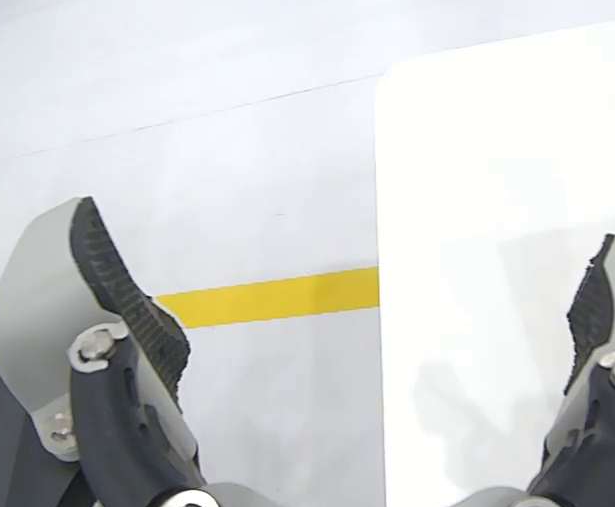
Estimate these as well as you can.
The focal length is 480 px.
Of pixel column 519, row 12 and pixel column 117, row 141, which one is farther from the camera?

pixel column 117, row 141

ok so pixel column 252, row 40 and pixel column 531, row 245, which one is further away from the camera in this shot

pixel column 252, row 40

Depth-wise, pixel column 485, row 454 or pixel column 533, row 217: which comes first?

pixel column 485, row 454

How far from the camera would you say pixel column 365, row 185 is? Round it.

1.20 m

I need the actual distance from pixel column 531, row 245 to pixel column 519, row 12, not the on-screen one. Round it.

1.19 m

